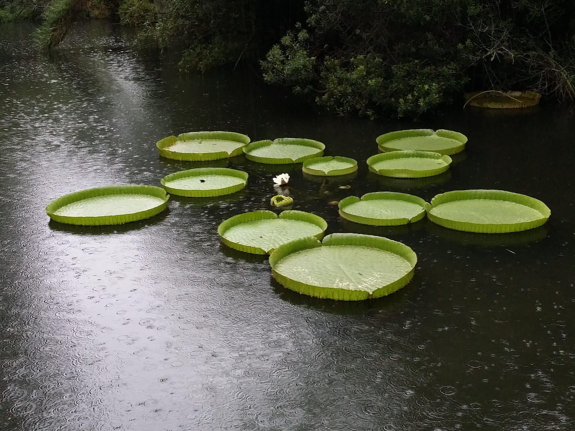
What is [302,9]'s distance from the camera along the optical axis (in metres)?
9.78

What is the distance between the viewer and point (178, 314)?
3.44 m

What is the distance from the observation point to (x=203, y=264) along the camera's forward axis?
158 inches

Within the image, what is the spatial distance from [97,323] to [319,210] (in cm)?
199

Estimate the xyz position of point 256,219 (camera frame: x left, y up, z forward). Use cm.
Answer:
(23, -3, 451)

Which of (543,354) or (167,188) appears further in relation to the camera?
(167,188)

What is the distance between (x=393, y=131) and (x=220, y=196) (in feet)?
7.91

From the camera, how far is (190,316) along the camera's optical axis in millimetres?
3422

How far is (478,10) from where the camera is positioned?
7.29 metres

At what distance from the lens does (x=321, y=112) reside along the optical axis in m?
7.89

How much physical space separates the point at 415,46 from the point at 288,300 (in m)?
5.13

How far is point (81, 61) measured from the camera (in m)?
12.5

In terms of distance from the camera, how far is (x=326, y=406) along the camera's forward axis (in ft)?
8.79

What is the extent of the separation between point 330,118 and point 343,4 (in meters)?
1.40

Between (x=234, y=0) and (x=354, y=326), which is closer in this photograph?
(x=354, y=326)

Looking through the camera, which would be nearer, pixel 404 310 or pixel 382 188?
pixel 404 310

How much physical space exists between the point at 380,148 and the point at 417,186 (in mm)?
1034

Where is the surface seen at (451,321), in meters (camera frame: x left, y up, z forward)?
(-0.87, -0.56, 3.29)

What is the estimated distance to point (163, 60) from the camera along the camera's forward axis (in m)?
12.3

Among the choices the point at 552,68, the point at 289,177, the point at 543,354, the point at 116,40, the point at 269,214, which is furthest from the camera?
the point at 116,40

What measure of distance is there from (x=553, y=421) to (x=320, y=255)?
1724mm

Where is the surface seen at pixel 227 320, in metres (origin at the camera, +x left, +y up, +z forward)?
(0.33, -0.57, 3.37)

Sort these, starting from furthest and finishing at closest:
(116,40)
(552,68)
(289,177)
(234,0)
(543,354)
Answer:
(116,40) > (234,0) > (552,68) > (289,177) > (543,354)
